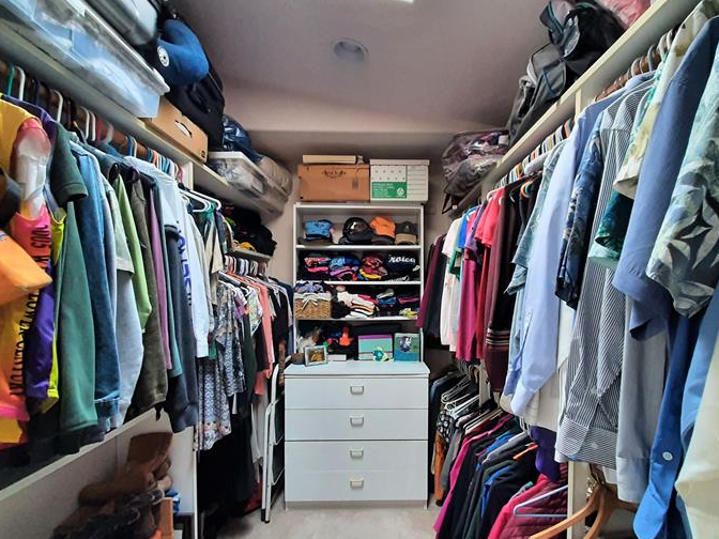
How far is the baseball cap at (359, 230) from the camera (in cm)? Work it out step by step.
Endpoints: (342, 232), (374, 232)
Real size: about 21.3 cm
Size in pixels = 374 - 342 = 32 px
Focal length: about 350 px
Depth = focal length * real size / size in pixels = 350 * 21.3 / 32 = 233.0 cm
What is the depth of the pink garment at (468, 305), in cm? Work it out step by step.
Endpoints: (472, 252), (464, 362)
Real size: about 38.3 cm
Size in pixels = sqrt((472 - 464)^2 + (362 - 252)^2) = 110 px
Depth = focal length * real size / size in pixels = 350 * 38.3 / 110 = 121.9 cm
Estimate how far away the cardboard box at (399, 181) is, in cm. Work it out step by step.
Endpoints: (369, 181), (428, 181)
Real size: about 37.6 cm
Size in pixels = 428 - 369 = 59 px
Depth = focal length * real size / size in pixels = 350 * 37.6 / 59 = 223.1 cm
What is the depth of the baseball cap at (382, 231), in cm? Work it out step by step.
Endpoints: (382, 215), (382, 243)
Real size: about 18.6 cm
Size in pixels = 243 - 215 = 28 px
Depth = focal length * real size / size in pixels = 350 * 18.6 / 28 = 232.5 cm
